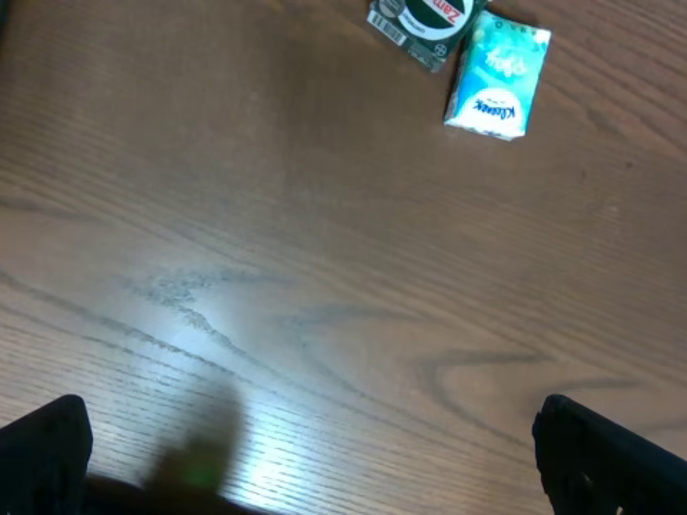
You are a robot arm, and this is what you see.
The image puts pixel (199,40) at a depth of 32 centimeters.
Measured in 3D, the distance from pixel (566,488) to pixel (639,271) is 37 centimeters.
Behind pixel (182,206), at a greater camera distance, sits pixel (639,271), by 7 centimeters.
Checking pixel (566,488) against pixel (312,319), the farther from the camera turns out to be pixel (312,319).
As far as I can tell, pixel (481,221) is 37 centimeters from the camera.
